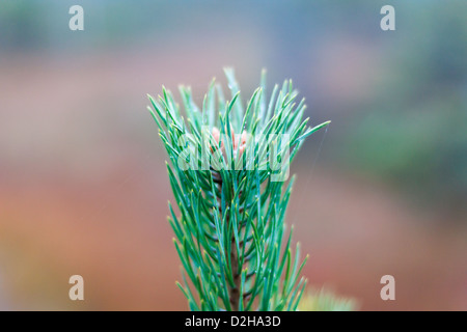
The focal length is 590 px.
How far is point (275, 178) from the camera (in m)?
0.248
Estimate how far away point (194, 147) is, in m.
0.248
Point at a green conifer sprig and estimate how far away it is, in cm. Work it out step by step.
Location: (234, 195)
Edges: (225, 71), (242, 309)
Apparent span = √((242 − 225)² + (309 − 71)²) = 239 px
True span ≈ 10.3 cm
Distance = focal length × true span ÷ apparent span = 590 × 10.3 ÷ 239 = 25.4 cm
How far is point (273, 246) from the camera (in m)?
0.254
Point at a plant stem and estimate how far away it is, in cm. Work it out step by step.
Location: (236, 277)
Edges: (232, 237), (236, 310)
Apparent span = √((236 − 232)² + (310 − 237)²) = 73 px
True span ≈ 3.3 cm
Distance = focal length × true span ÷ apparent span = 590 × 3.3 ÷ 73 = 26.7 cm
